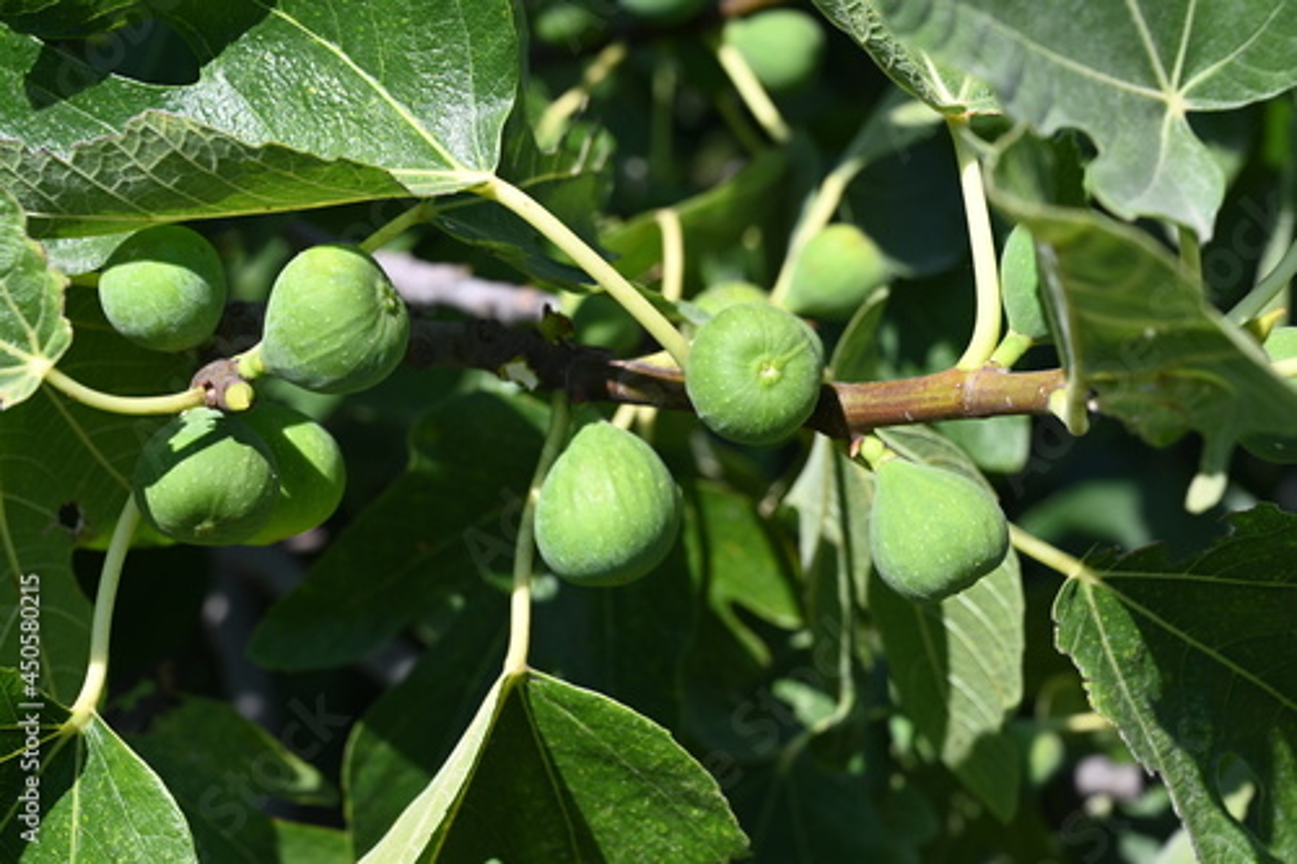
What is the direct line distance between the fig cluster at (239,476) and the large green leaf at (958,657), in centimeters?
about 24.9 cm
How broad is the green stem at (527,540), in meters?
about 0.004 m
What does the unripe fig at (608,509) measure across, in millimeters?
about 39 mm
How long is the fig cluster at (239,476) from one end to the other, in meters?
about 0.050 m
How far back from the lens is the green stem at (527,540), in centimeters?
about 61.5 cm
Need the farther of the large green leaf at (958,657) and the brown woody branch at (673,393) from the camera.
the large green leaf
